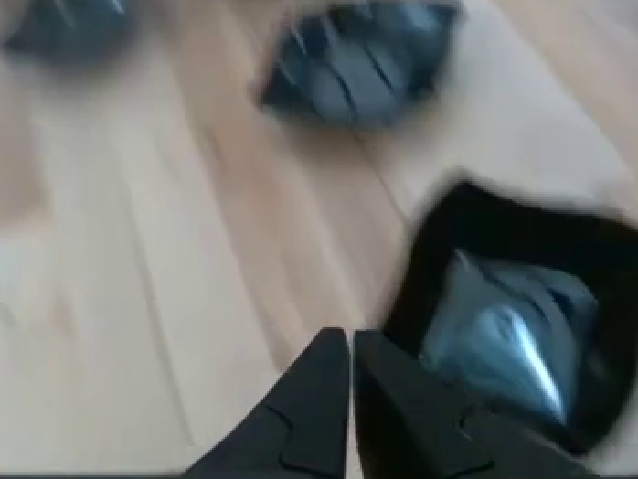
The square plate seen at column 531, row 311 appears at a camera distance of 9.3 inches.
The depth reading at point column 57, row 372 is 10.6 inches.
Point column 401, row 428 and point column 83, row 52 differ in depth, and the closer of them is point column 401, row 428.
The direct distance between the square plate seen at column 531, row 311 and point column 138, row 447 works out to 6.7 inches.
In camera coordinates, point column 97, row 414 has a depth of 10.1 inches.
